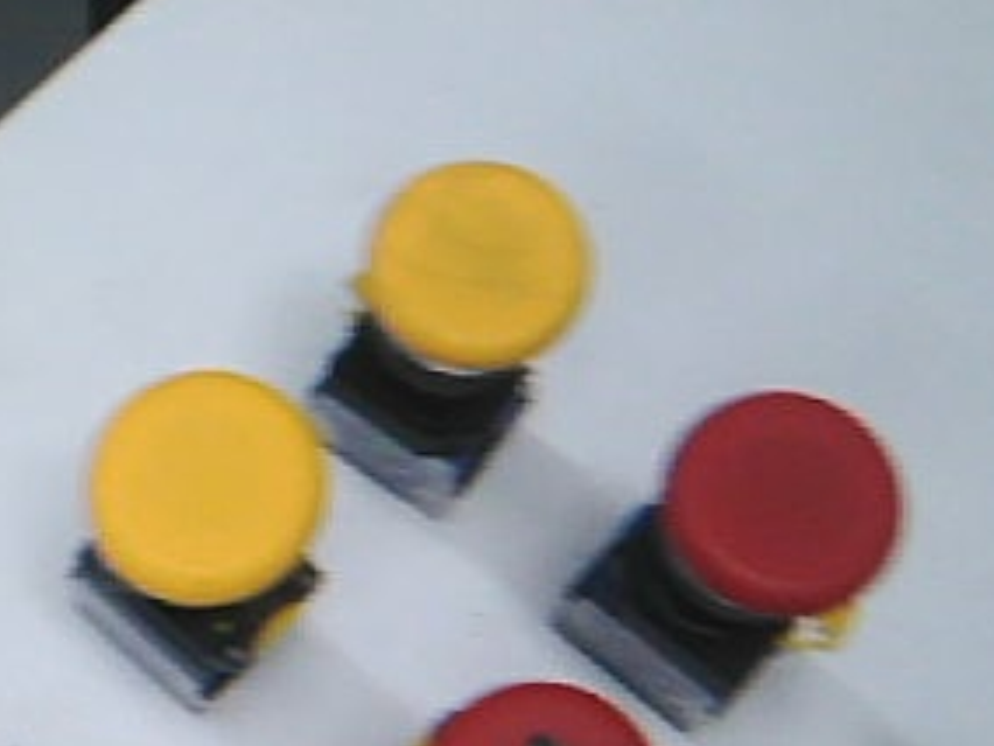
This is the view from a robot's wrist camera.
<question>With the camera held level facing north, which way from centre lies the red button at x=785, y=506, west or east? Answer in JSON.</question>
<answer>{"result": "east"}</answer>
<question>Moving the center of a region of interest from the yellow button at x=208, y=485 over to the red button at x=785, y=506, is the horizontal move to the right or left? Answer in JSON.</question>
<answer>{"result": "right"}</answer>
